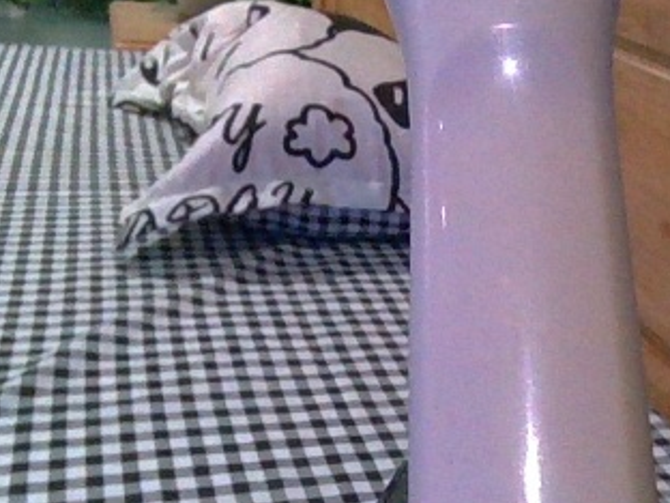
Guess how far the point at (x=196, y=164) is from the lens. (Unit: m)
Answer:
The point at (x=196, y=164) sits about 0.847 meters away.
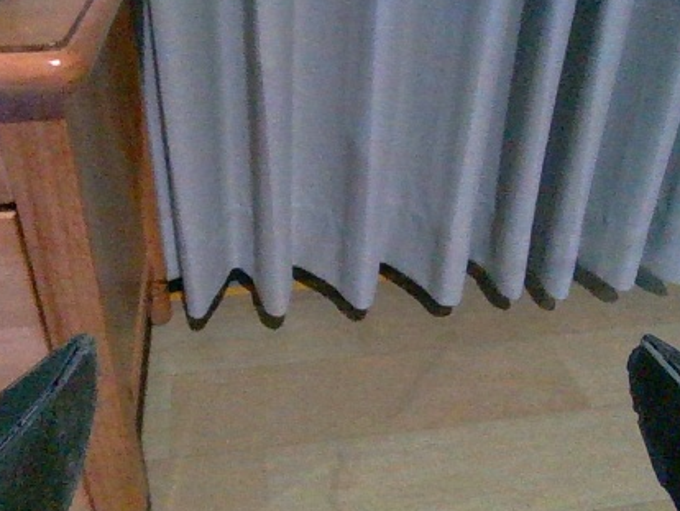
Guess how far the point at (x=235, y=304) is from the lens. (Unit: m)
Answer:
The point at (x=235, y=304) sits about 1.011 meters away.
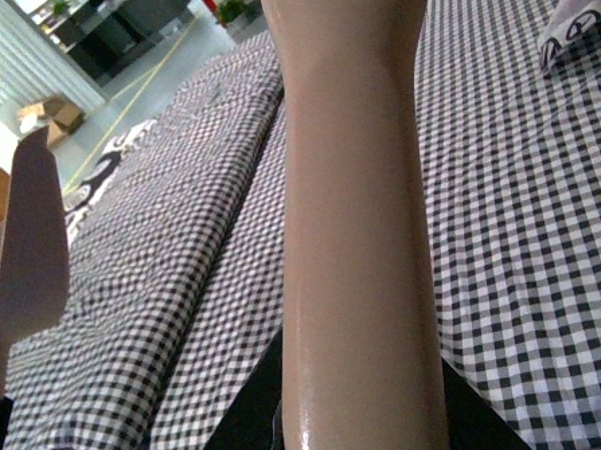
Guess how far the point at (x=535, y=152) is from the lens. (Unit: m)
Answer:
The point at (x=535, y=152) sits about 0.697 meters away.
